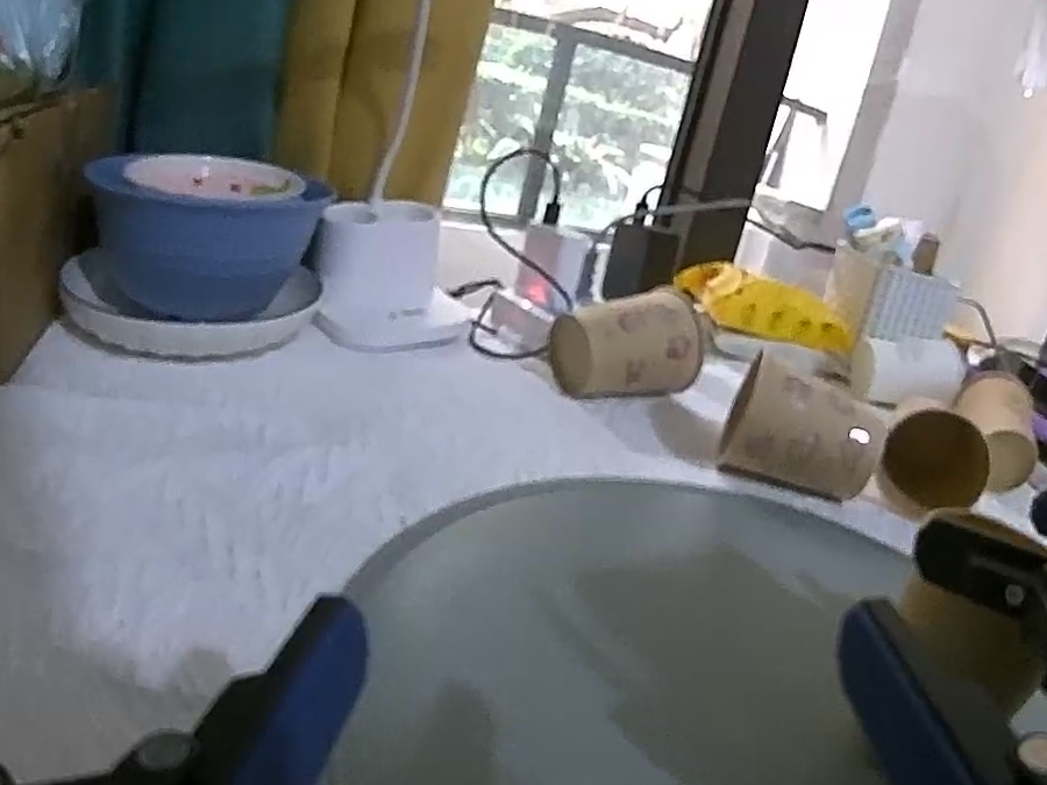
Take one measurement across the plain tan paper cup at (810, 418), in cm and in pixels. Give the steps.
Actual size ≈ 6.3 cm
Edge pixels: (785, 485), (825, 381)
Size in pixels = √((825 − 785)² + (485 − 381)²) = 111 px
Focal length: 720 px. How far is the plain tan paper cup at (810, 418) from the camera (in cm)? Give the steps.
Distance = focal length × actual size / size in pixels = 720 × 6.3 / 111 = 40.9 cm
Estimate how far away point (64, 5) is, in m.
0.294
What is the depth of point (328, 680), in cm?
10.0
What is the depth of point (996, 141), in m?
1.888
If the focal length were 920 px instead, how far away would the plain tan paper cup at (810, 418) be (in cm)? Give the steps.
Distance = focal length × actual size / size in pixels = 920 × 6.3 / 111 = 52.2 cm
